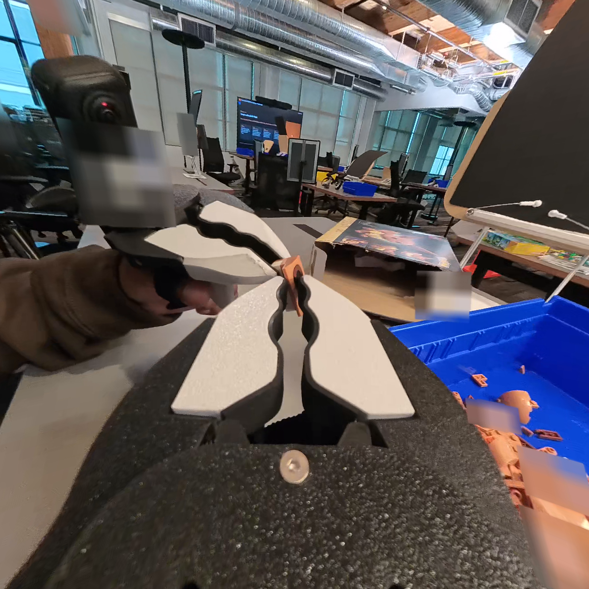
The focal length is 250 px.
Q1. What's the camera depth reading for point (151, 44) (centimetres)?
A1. about 479.5 centimetres

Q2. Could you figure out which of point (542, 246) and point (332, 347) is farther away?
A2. point (542, 246)

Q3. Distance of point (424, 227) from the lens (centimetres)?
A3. about 458.9 centimetres

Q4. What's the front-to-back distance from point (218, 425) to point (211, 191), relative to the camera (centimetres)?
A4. about 14.9 centimetres

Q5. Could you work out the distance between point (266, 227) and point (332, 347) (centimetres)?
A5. about 11.0 centimetres

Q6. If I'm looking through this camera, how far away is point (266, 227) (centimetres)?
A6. about 16.8 centimetres

